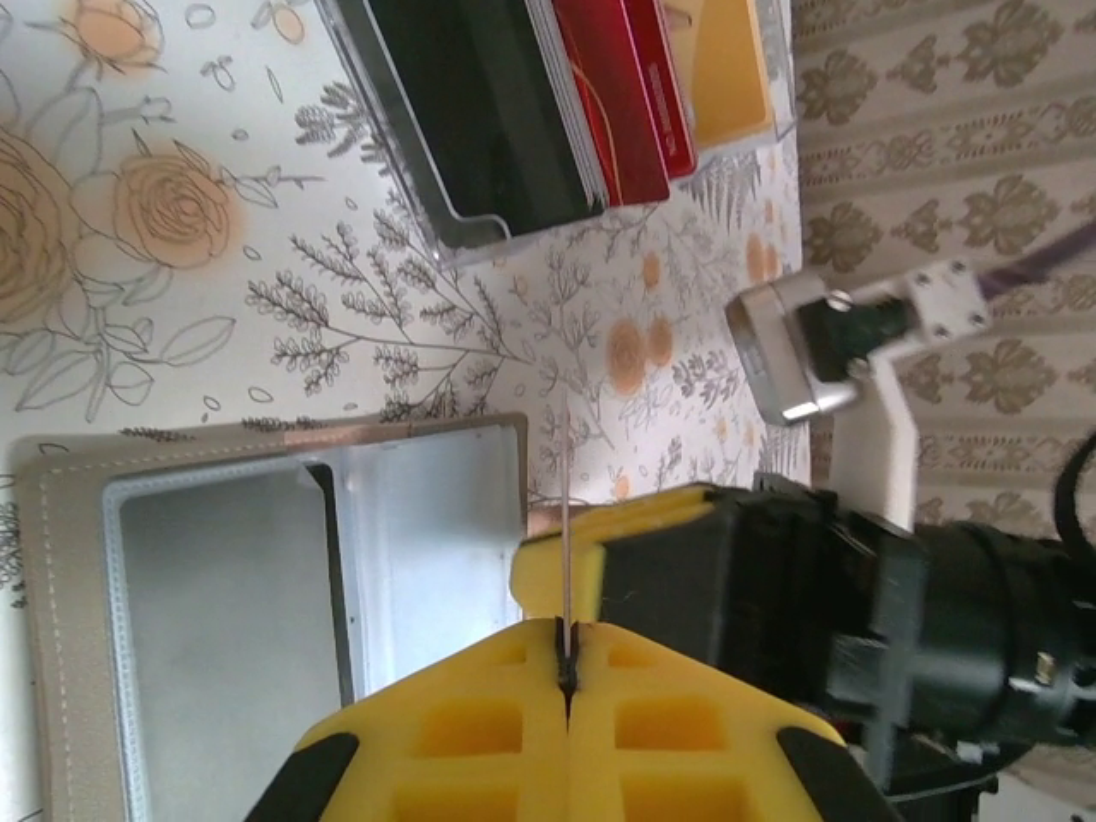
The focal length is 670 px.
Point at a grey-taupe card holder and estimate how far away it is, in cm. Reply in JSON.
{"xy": [230, 586], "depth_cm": 16.1}
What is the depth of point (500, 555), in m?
0.25
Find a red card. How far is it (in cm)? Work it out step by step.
Position in the image: (595, 26)
Edge pixels: (584, 107), (645, 91)
Span in pixels = sqrt((645 - 584)^2 + (107 - 91)^2) = 63 px
Physical span: about 1.8 cm
Distance = focal length * physical span / span in pixels = 670 * 1.8 / 63 = 19.1 cm
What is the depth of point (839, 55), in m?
0.62
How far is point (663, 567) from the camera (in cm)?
17.3
